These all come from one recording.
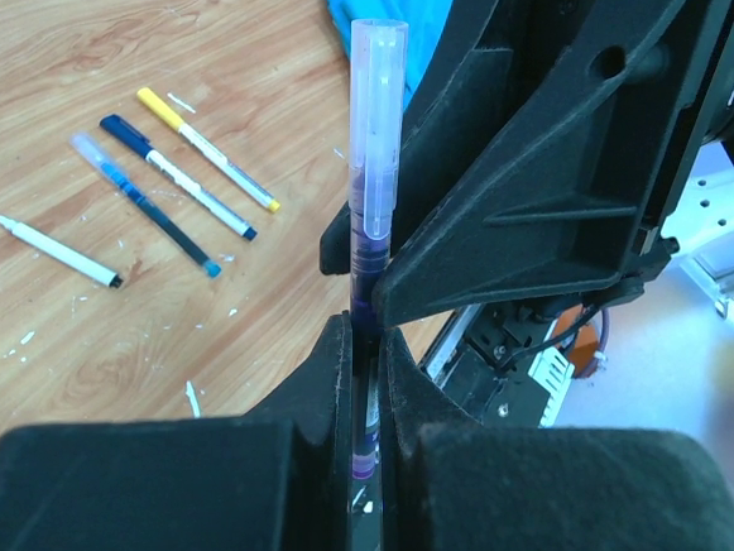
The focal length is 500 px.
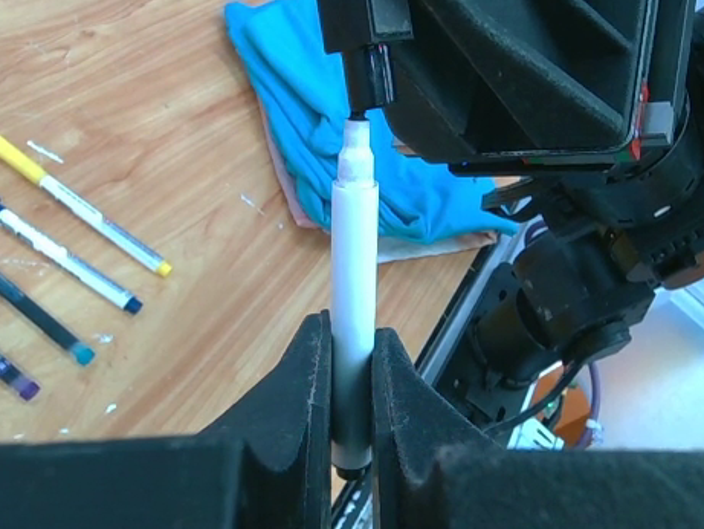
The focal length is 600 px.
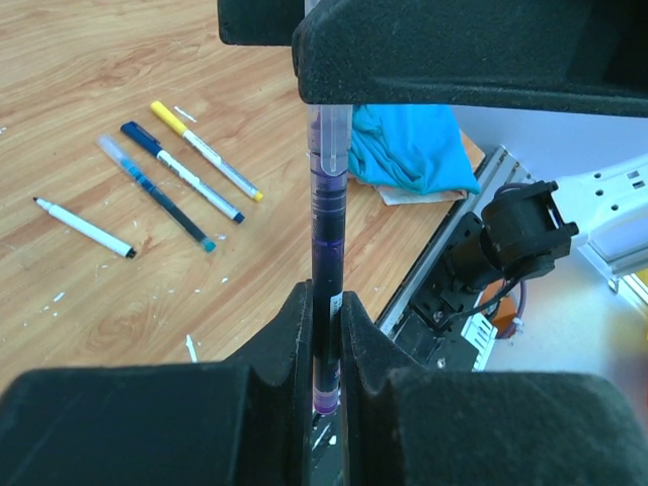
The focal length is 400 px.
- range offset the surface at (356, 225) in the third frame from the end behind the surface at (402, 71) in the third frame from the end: 2.4 cm.
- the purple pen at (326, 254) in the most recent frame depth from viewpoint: 11.2 cm.
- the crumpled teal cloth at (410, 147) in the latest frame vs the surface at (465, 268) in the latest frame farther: The crumpled teal cloth at (410, 147) in the latest frame.
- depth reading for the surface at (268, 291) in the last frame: 37.2 cm.
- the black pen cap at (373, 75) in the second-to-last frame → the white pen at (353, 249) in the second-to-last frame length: 3.2 cm.
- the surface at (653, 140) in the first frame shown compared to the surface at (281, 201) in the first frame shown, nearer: The surface at (653, 140) in the first frame shown.
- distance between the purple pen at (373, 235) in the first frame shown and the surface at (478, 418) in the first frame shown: 33.9 cm.
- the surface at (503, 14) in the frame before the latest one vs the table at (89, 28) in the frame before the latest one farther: The table at (89, 28) in the frame before the latest one.
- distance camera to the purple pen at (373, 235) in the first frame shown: 11.6 cm.
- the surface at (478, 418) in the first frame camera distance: 41.5 cm.
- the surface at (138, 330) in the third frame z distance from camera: 30.6 cm.
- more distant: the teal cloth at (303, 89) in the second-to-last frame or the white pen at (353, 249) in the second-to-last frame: The teal cloth.
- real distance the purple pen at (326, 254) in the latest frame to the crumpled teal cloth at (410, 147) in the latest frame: 45.4 cm.
